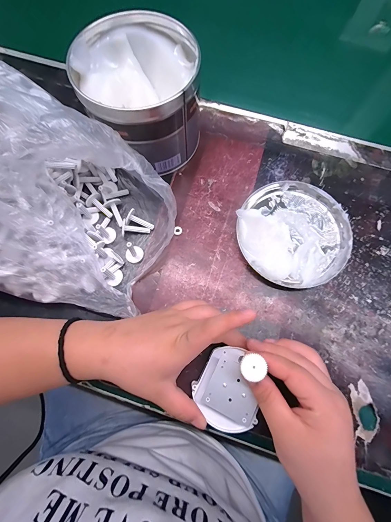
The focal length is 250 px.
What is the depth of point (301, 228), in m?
0.275
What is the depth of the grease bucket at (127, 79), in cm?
28.9
